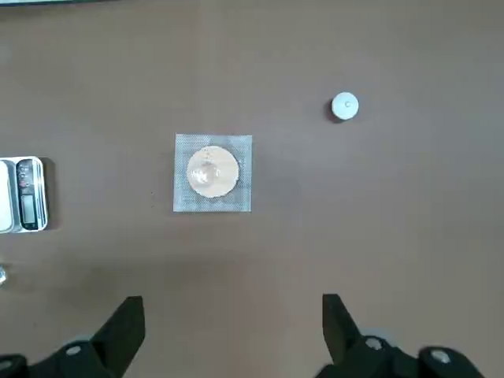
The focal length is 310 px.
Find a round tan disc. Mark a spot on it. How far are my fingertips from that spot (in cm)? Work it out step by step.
Where the fingertips would meet: pixel (236, 297), depth ≈ 15.6 cm
Round tan disc: pixel (213, 167), depth ≈ 49.2 cm
Forward = object depth - fingertip depth = 49.2 - 15.6 = 33.6 cm
Right of the fingertips ≈ -5.6 cm
Down from the fingertips ≈ -9.2 cm
Straight-line distance = √(forward² + right² + down²) = √(33.6² + (-5.6)² + (-9.2)²) = 35.3 cm
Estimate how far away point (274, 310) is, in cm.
63.1
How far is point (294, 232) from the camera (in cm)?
62.7
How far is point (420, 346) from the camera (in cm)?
63.7
